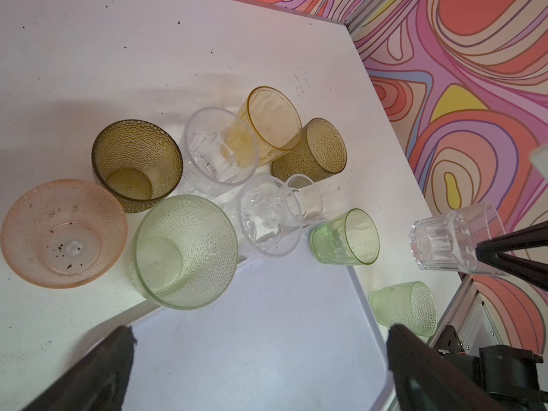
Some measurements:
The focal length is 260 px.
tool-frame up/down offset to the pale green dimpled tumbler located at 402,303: down by 23 centimeters
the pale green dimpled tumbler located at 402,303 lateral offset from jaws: right by 22 centimeters
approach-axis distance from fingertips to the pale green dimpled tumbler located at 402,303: 22 centimeters
